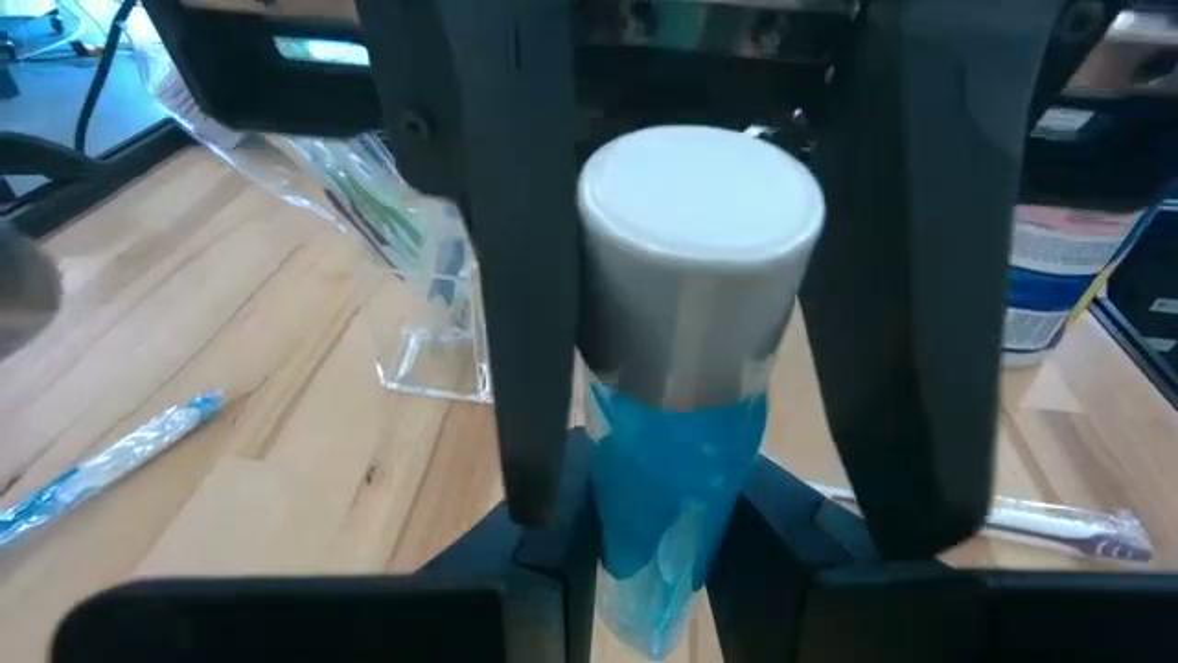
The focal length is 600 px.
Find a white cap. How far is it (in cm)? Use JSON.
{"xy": [702, 205], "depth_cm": 5.7}
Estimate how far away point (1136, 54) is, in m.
0.102
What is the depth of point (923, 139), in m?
0.064
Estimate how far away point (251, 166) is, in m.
0.226
